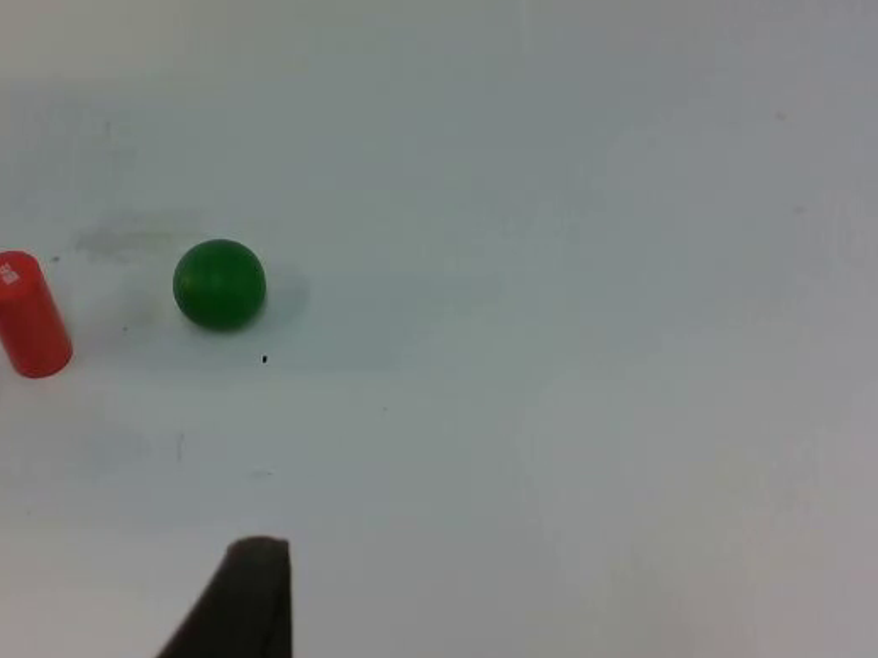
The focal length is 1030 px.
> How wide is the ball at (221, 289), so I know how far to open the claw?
42 mm
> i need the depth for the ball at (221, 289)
474 mm
